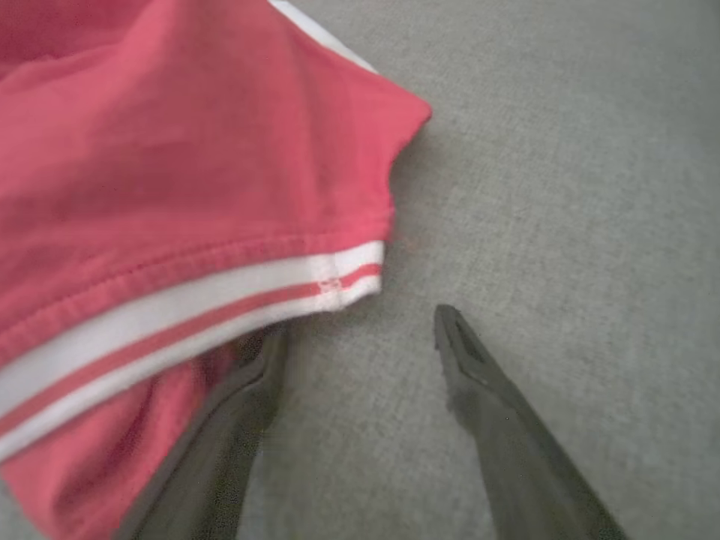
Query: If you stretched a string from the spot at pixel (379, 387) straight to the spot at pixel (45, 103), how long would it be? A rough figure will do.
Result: 107 millimeters
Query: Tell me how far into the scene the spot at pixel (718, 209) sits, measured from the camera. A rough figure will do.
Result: 131 millimeters
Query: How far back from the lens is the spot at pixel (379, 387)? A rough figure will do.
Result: 94 millimeters
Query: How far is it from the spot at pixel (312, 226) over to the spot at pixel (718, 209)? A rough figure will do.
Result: 149 millimeters
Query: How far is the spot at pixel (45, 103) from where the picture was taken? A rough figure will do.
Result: 87 millimeters
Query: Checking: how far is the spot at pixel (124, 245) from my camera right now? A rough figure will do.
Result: 76 millimeters
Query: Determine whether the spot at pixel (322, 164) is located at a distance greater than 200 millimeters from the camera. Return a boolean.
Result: False
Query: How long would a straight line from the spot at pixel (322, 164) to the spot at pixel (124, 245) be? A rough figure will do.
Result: 55 millimeters
